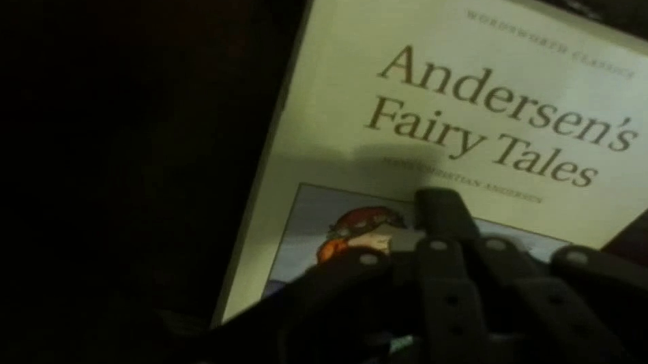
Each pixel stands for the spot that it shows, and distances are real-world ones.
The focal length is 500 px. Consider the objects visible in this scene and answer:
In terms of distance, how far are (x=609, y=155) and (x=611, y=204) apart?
0.023 meters

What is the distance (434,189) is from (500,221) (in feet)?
0.104

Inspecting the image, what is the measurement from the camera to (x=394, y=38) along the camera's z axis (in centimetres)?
12.8

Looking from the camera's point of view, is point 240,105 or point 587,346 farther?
point 240,105

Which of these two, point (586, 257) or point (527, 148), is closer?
point (586, 257)

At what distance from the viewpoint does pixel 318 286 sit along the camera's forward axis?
11.0cm

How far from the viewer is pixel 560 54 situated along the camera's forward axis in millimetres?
132

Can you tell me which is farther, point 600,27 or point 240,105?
point 240,105

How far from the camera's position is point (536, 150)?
0.505ft

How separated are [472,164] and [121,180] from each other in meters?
0.122

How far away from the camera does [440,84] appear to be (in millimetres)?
138

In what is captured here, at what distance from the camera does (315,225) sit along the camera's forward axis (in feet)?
0.568

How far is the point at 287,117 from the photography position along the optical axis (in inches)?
5.69

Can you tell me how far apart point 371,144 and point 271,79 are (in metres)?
0.038

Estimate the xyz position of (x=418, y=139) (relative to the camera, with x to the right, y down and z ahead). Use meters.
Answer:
(0.029, -0.013, 0.151)

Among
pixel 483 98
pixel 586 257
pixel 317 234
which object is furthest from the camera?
pixel 317 234

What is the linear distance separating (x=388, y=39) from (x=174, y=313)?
0.163 meters

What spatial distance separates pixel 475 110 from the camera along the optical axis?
144 millimetres

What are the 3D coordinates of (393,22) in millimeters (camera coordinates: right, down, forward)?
(18, -41, 126)

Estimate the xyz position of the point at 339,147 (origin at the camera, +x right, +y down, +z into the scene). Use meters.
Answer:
(0.005, -0.011, 0.152)

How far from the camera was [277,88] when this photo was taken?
0.522ft

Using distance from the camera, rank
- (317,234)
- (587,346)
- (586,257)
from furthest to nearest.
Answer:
(317,234)
(586,257)
(587,346)
